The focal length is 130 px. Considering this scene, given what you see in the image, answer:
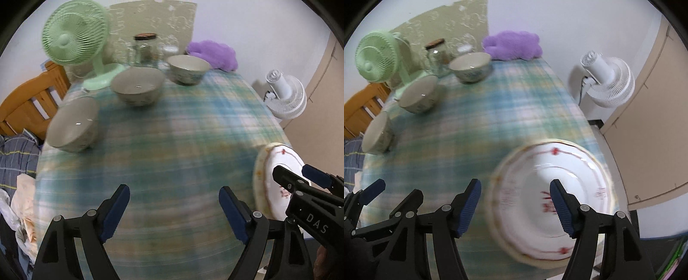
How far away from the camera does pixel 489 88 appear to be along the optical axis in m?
0.337

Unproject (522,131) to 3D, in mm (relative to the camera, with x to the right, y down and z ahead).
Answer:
(15, -32, 273)

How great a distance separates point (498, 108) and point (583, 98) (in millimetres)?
804

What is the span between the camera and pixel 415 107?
234mm

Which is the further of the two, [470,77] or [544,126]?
[470,77]

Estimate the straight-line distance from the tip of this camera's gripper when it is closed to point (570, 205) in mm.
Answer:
62

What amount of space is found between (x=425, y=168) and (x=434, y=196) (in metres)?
0.063

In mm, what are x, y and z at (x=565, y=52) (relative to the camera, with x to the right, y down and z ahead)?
(248, -466, 490)

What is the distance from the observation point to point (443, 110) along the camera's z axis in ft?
0.977

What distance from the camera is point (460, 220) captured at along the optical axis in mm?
67

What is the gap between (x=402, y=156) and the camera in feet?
0.773

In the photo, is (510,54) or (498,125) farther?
(510,54)

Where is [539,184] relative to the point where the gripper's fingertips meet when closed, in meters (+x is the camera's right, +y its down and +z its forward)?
(0.036, 0.020, 0.068)

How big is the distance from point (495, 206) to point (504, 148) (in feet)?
0.393

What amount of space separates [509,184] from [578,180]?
11.6cm

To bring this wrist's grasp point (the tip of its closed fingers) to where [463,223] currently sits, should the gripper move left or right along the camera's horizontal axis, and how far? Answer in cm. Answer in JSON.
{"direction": "left", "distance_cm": 3.4}

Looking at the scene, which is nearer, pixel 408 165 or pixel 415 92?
pixel 408 165

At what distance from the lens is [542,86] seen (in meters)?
0.350

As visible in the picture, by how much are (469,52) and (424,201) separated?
478mm

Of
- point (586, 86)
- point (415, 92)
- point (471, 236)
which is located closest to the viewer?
point (471, 236)

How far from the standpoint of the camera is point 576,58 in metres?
0.526

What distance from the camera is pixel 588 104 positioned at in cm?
89.8

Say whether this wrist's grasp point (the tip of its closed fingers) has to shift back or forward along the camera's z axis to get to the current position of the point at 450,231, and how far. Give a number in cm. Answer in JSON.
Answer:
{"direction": "back", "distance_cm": 7.1}

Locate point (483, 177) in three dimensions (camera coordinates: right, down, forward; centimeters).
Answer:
(-5.6, 5.3, 22.7)

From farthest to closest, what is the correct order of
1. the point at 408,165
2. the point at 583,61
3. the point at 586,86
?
the point at 586,86 → the point at 583,61 → the point at 408,165

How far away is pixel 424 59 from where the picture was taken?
14.88 inches

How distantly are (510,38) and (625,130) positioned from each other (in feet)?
3.661
